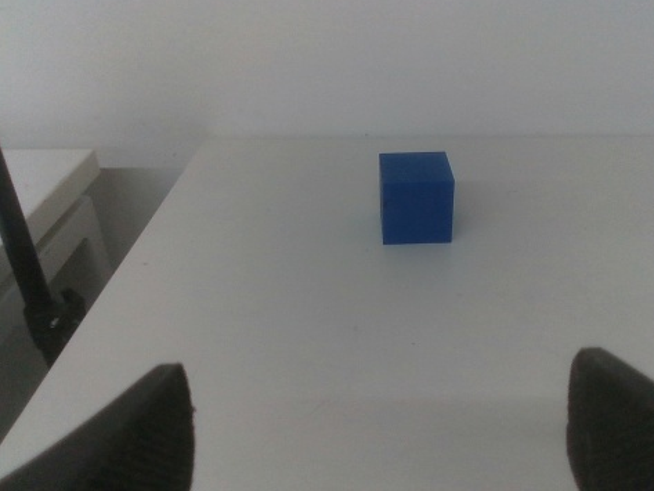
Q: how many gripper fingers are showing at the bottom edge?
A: two
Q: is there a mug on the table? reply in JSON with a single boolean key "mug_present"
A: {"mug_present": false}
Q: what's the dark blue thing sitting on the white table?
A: It's a plain blue cube-shaped block.
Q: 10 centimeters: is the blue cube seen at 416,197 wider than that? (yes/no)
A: No.
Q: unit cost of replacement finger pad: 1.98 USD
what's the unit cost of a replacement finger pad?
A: 1.98 USD
